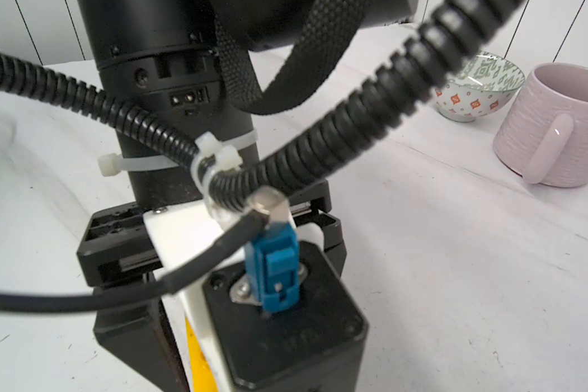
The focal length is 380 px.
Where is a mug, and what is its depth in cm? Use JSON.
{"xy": [571, 107], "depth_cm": 33.8}
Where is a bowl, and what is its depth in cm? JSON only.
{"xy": [462, 97], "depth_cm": 42.3}
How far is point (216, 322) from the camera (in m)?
0.10
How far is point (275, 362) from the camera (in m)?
0.09
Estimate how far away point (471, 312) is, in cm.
28.3
